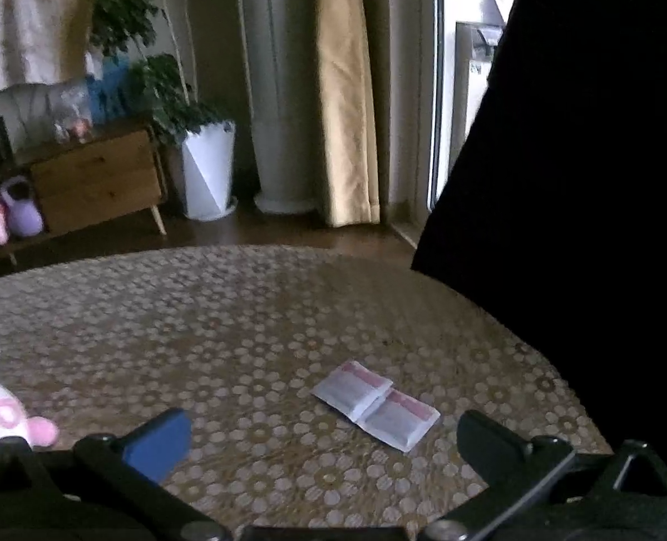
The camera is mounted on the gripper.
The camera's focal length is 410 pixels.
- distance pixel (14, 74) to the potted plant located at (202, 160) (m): 1.0
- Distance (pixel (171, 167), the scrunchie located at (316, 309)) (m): No scrunchie in this image.
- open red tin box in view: No.
